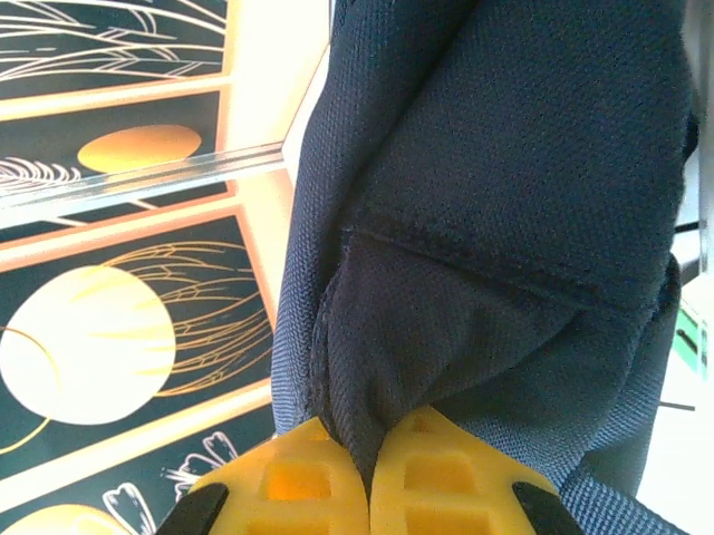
1. Point column 481, row 517 — depth?
A. 26 mm
B. 57 mm
C. 123 mm
D. 266 mm
B
2. camera to point column 173, row 289 distance pls
A. 771 mm
B. 1681 mm
A
3. Check whether the distance from the camera to point column 346, row 202 exceeds 200 mm.
A. Yes
B. No
B
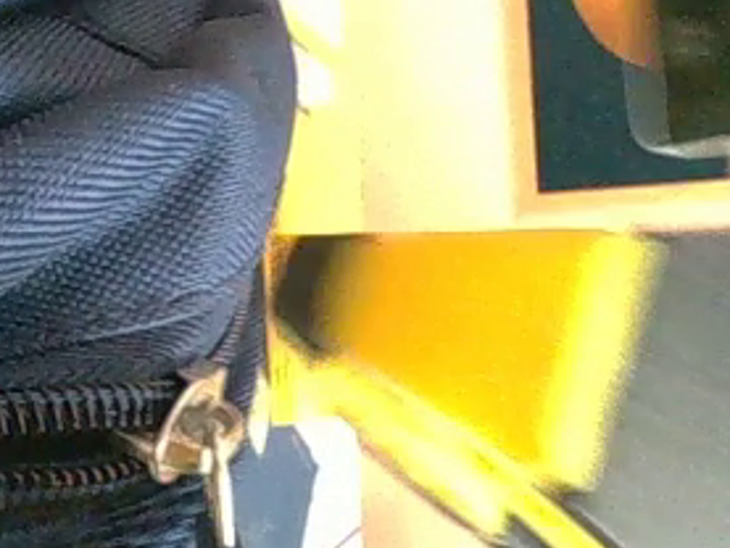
4. Point column 567, row 493 — depth?
A. 131 mm
B. 286 mm
C. 60 mm
A
5. camera to point column 467, row 420 distance pls
A. 134 mm
B. 73 mm
A
6. Check whether the distance from the camera to point column 686, row 101 exceeds 90 mm.
A. No
B. Yes
B
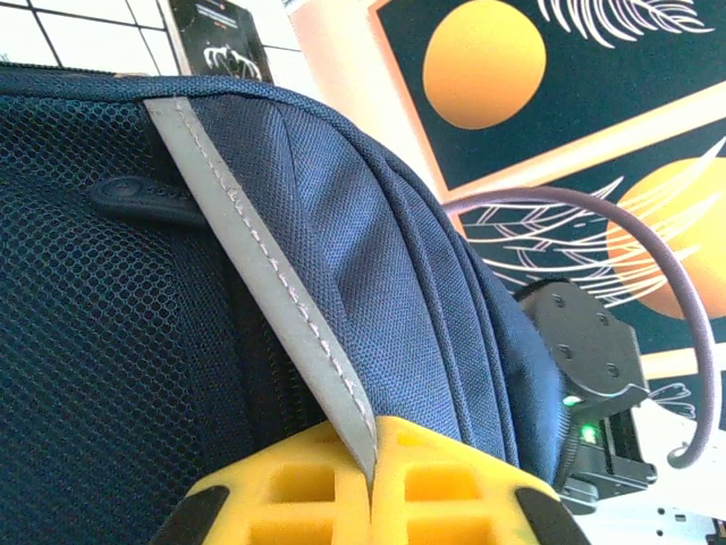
7. Point column 512, row 484 — depth?
A. 45 mm
B. 65 mm
B
8. camera to point column 244, row 259 distance pls
A. 52 mm
B. 251 mm
C. 88 mm
D. 148 mm
C
9. Check whether the distance from the camera to point column 381, row 260 exceeds 300 mm.
A. No
B. Yes
A
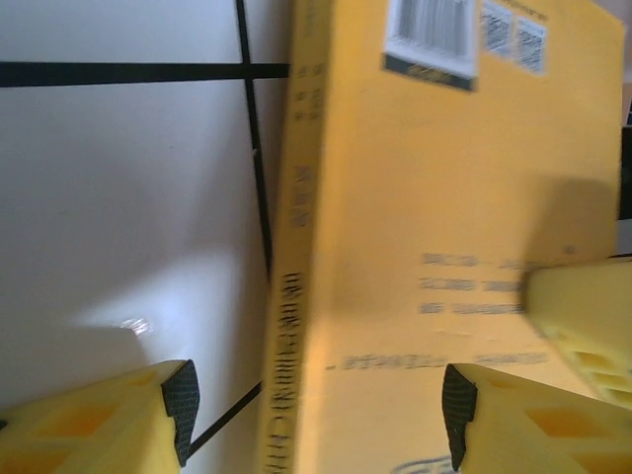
10. Point column 214, row 340 — depth?
A. 114 mm
B. 70 mm
C. 43 mm
D. 185 mm
A
11. camera to point column 454, row 307 distance pls
A. 120 mm
B. 77 mm
A
12. Check whether the distance from the camera to point column 466, row 139 exceeds 60 mm.
A. Yes
B. No
A
